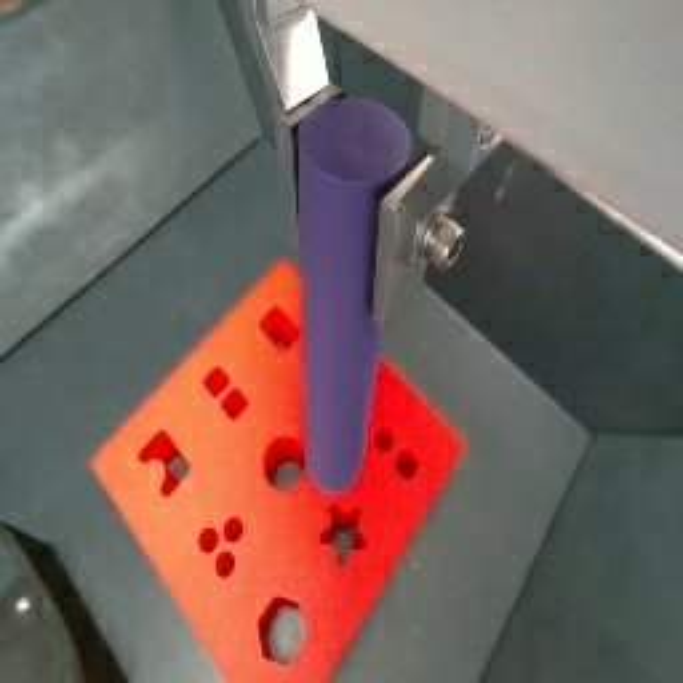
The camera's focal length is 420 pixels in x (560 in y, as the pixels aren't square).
<question>what is distance of the spot at [652, 526] to the camera</question>
<answer>0.328 m</answer>
<question>Tell me how far into the scene the spot at [401, 505] sits, measured from the camera.</question>
<answer>0.343 m</answer>
<question>please estimate depth for the star at [342, 532]</question>
<answer>0.371 m</answer>
<question>What's the depth of the spot at [169, 345] in this frame?</question>
<answer>0.452 m</answer>
<question>I'd like the distance from the camera to the spot at [230, 457].</question>
<answer>0.355 m</answer>
<question>How far does the camera sit from the spot at [420, 625]?</question>
<answer>0.353 m</answer>
<question>how far between the spot at [230, 457] and the star at [342, 532]</question>
<answer>0.111 m</answer>
<question>Range to the spot at [289, 390]?</question>
<answer>0.381 m</answer>
